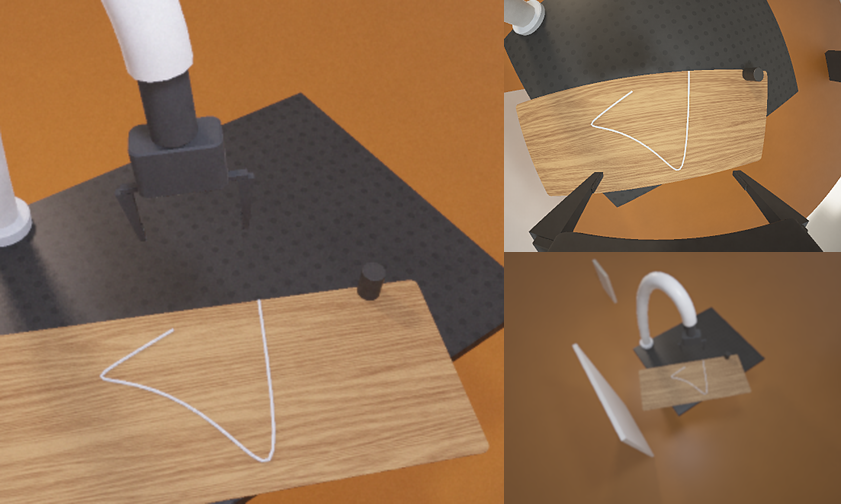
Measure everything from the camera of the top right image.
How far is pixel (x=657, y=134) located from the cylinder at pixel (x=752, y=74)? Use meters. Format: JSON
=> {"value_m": 0.268}
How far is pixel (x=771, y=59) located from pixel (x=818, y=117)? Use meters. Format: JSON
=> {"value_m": 2.296}
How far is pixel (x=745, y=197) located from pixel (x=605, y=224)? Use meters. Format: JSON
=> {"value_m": 1.651}
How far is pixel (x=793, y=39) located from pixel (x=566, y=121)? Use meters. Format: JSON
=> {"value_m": 2.145}
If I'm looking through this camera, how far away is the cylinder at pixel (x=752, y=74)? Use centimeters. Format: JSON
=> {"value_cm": 34.1}
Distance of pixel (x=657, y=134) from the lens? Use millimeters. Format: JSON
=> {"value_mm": 378}
